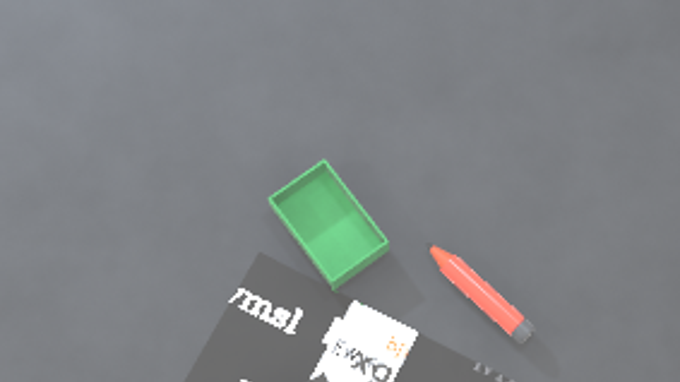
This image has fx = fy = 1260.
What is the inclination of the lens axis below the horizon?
~70°
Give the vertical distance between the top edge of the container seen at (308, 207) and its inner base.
~0.022 metres
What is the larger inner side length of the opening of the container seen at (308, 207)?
~0.088 metres
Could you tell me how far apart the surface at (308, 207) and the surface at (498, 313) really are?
~0.191 metres
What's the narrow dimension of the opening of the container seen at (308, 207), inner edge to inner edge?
~0.055 metres
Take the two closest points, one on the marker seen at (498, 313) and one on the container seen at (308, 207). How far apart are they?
~0.031 metres
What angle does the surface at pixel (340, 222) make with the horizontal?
~0°
